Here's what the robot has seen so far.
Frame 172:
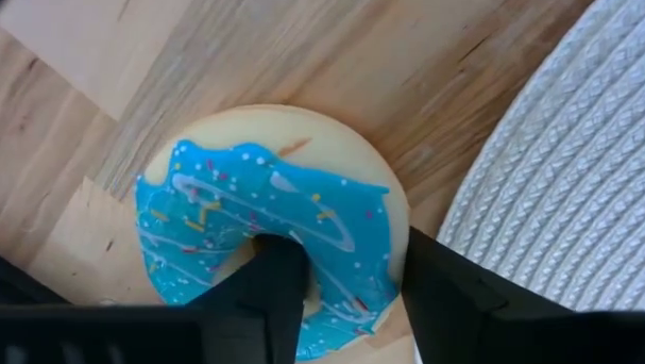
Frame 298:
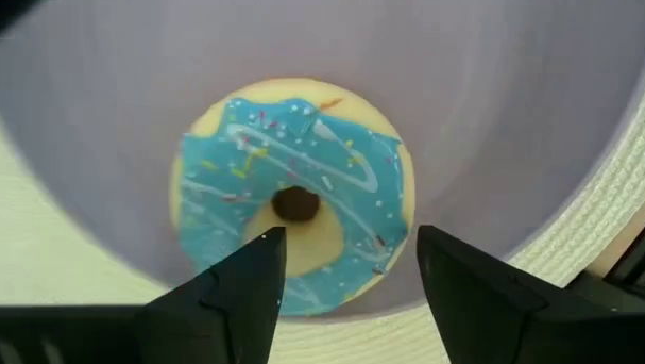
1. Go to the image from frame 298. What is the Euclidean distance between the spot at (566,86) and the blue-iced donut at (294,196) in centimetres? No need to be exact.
10 centimetres
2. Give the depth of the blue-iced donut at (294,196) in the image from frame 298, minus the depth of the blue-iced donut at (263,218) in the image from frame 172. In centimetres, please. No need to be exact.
3 centimetres
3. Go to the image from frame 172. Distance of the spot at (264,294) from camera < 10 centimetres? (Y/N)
Y
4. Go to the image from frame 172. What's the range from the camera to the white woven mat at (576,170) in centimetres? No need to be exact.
9 centimetres
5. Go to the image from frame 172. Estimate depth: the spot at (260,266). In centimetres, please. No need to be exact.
8 centimetres
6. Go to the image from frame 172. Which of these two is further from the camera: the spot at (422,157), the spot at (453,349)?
the spot at (422,157)
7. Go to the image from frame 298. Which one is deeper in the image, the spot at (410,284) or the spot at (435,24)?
the spot at (410,284)
